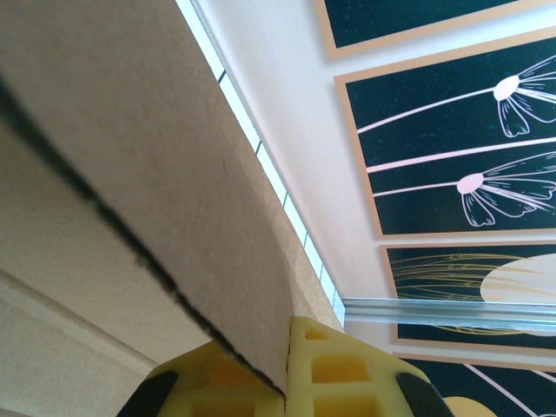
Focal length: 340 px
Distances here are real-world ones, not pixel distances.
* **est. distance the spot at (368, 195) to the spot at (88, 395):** 44.4 centimeters
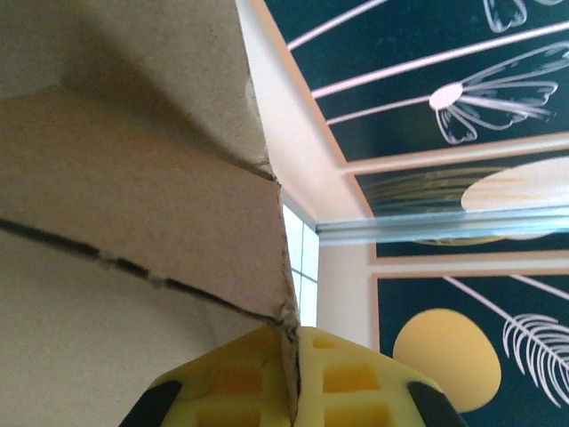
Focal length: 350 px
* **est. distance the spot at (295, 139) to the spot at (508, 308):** 50.3 centimeters
